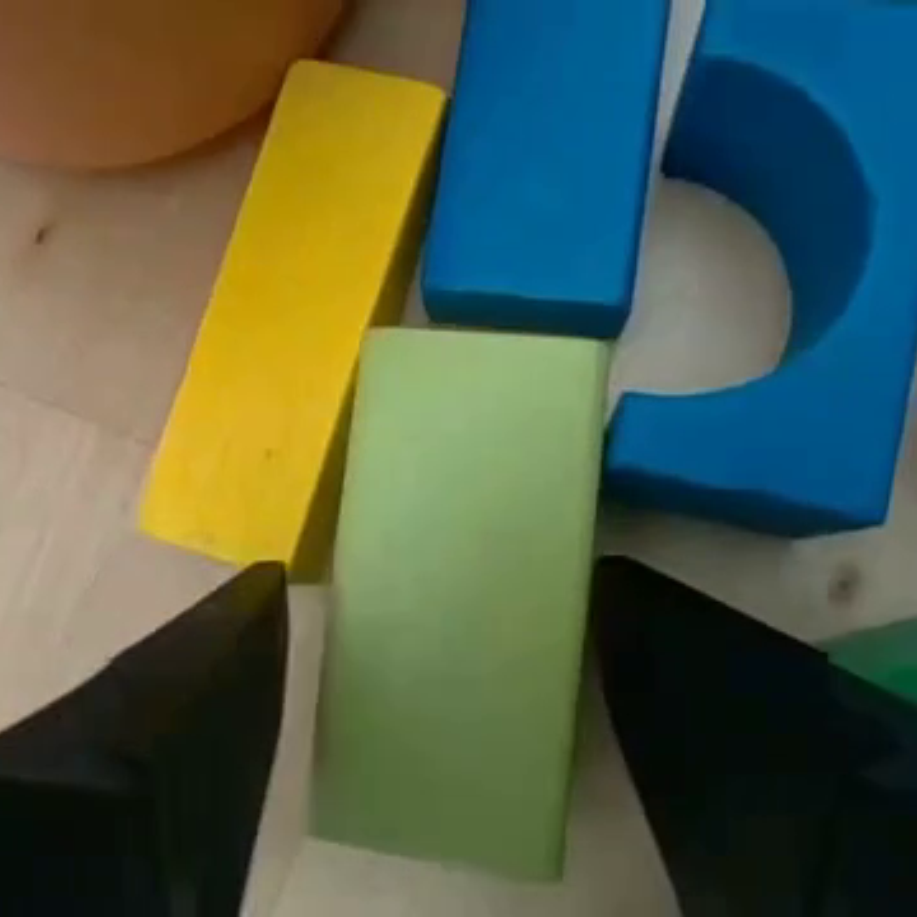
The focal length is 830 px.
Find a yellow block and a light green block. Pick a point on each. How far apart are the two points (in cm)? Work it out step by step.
Yellow block: at (296, 306), depth ≈ 11.4 cm
Light green block: at (447, 612), depth ≈ 9.3 cm
Difference in the image plane ≈ 4.3 cm
Depth difference = 11.4 − 9.3 = 2.1 cm
Distance = √(difference in the image plane² + depth difference²) = √(4.3² + 2.1²) = 4.8 cm
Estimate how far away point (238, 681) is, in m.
0.078
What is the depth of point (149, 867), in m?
0.058
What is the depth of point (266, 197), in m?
0.118
